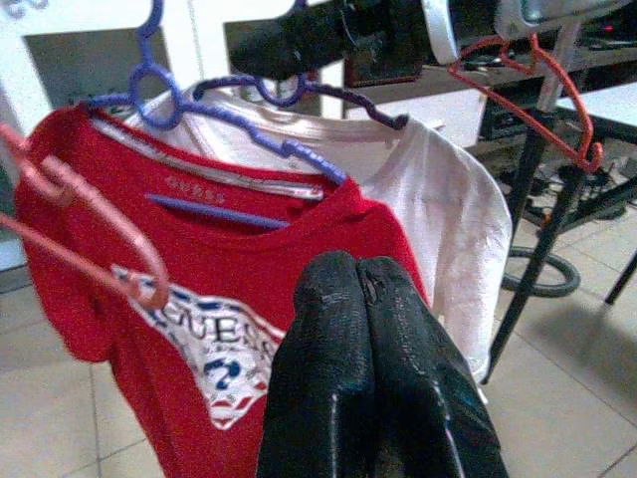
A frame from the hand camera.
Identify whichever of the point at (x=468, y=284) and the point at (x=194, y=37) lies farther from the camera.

the point at (x=194, y=37)

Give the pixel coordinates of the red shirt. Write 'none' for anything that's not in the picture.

(x=200, y=298)

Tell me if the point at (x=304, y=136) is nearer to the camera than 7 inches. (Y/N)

N

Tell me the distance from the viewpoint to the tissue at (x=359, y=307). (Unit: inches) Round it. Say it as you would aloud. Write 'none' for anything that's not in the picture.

none

